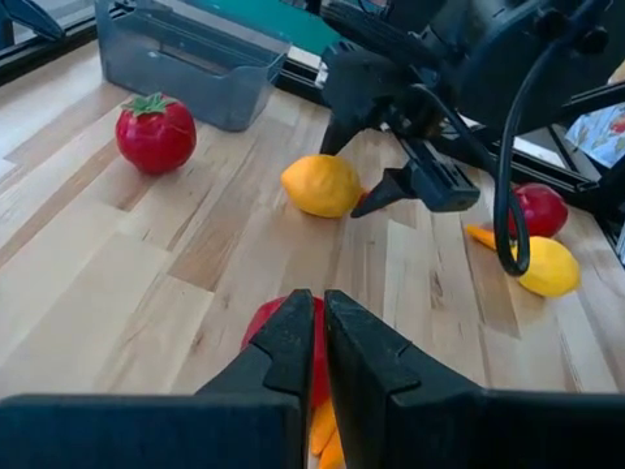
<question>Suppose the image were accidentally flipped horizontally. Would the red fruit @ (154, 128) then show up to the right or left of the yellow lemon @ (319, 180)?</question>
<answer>Right.</answer>
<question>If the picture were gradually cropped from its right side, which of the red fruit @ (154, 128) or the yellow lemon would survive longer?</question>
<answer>The red fruit.</answer>
